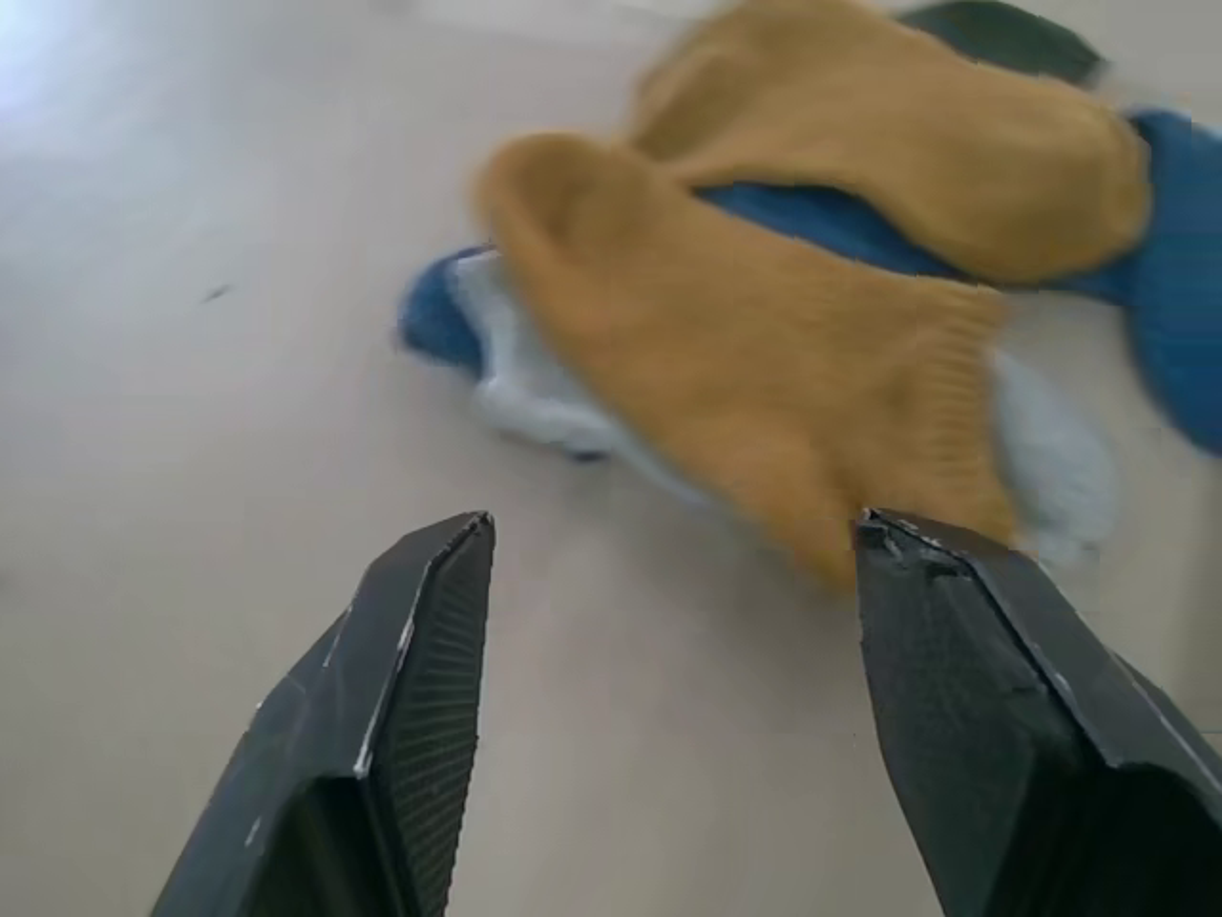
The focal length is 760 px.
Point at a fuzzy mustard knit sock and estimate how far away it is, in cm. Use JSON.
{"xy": [808, 383], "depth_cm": 19.6}
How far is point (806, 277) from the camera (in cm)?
21.5
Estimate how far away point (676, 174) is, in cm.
25.5
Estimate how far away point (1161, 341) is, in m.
0.197
